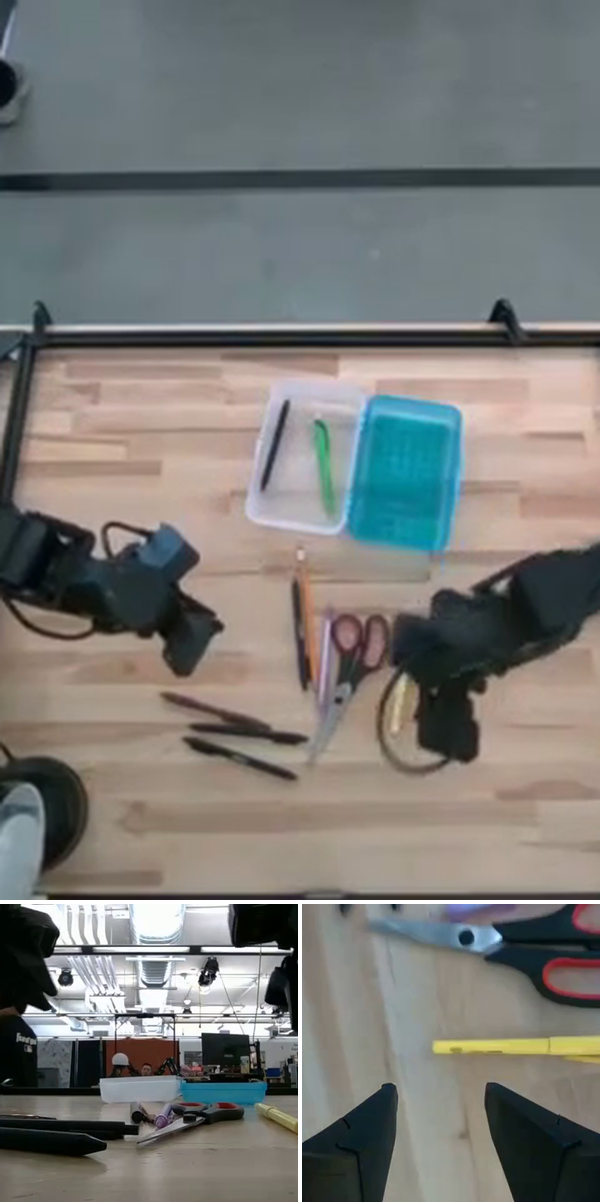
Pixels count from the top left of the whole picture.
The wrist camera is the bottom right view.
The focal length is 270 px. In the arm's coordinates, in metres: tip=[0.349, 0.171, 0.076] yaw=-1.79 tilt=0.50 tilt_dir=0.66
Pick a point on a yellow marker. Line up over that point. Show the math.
Yellow marker: at (555, 1046)
Where the gripper would land: (484, 1076)
Gap right in the picture ≈ 0.043 m
Gap up in the picture ≈ 0.021 m
Picture right, in the arm's axes = (cos(yaw), sin(yaw)) = (cos(-1.79), sin(-1.79)) = (-0.217, -0.976)
Picture up, in the arm's axes = (-sin(yaw), cos(yaw)) = (0.976, -0.217)
Move = gap right * picture right + gap up * picture up = 0.043 * (-0.217, -0.976) + 0.021 * (0.976, -0.217) = (0.011, -0.047) m
Goal = tip + move = (0.349, 0.171) + (0.011, -0.047) = (0.360, 0.124) m
Distance to move = sqrt(0.011^2 + (-0.047)^2) = 0.048 m
Lined up before the move (within 0.02 m)? 0.048 >= 0.02, so no
